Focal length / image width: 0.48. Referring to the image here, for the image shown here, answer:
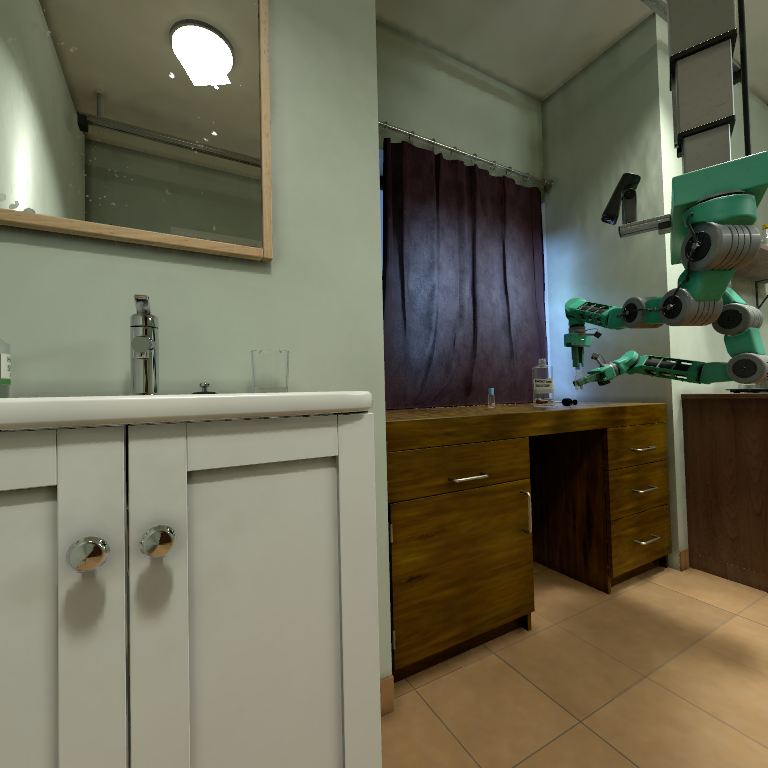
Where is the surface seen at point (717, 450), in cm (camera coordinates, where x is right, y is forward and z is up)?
(145.7, 169.1, -29.0)

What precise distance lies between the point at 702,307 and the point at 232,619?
49.74 inches

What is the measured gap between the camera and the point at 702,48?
3.727 ft

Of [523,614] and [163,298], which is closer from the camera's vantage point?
[163,298]

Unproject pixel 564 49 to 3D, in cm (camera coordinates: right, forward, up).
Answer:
(93.8, 201.1, 173.8)

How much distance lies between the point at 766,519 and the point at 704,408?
48.0 centimetres

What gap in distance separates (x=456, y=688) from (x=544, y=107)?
294.4 cm

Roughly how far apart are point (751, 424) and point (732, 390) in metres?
0.19

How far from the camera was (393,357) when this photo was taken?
5.815 ft

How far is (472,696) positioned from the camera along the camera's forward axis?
1061 millimetres

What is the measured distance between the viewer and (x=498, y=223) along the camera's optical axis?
212.9 cm

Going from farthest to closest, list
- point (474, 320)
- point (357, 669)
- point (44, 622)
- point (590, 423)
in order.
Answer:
point (474, 320) > point (590, 423) > point (357, 669) > point (44, 622)

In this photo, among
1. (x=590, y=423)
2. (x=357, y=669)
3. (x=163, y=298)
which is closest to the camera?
(x=357, y=669)

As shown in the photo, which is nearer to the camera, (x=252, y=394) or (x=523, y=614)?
(x=252, y=394)

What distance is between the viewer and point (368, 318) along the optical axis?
103.2 centimetres

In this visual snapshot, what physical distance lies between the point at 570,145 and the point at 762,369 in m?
1.66

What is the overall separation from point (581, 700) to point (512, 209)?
2.15 metres

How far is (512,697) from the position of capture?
105.4 cm

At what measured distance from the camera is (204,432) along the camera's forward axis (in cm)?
44.2

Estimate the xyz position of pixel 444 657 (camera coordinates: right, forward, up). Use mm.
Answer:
(188, 1204, -851)

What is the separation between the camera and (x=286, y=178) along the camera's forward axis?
0.94m

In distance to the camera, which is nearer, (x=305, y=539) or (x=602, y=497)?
(x=305, y=539)

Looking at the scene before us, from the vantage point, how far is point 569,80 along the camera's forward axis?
2.21m
